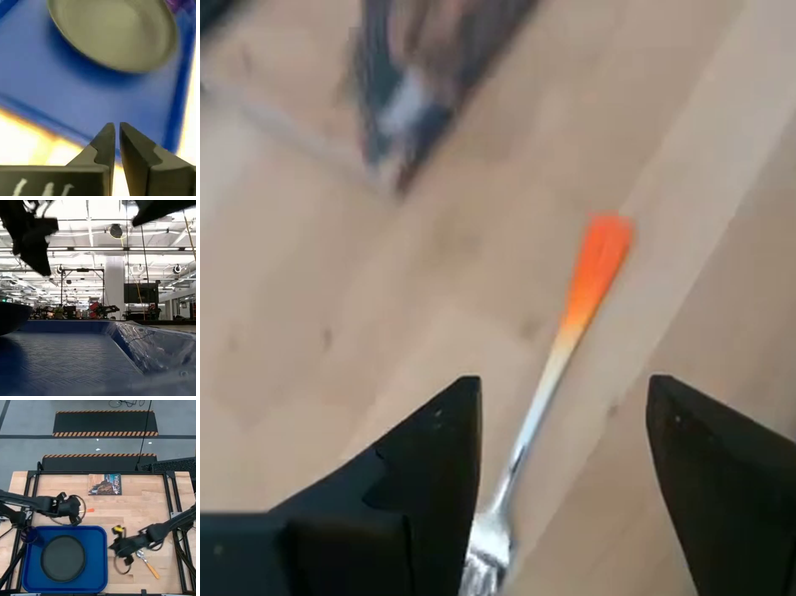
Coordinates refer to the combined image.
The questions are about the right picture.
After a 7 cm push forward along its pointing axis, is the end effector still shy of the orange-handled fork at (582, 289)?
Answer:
Yep
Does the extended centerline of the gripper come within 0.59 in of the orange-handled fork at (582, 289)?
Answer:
Nope
